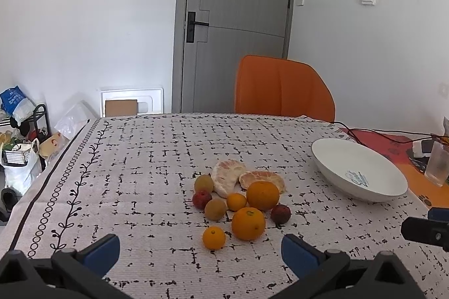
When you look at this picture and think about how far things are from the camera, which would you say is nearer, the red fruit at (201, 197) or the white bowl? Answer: the red fruit
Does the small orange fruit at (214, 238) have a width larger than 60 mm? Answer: no
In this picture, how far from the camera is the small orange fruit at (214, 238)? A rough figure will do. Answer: approximately 251 mm
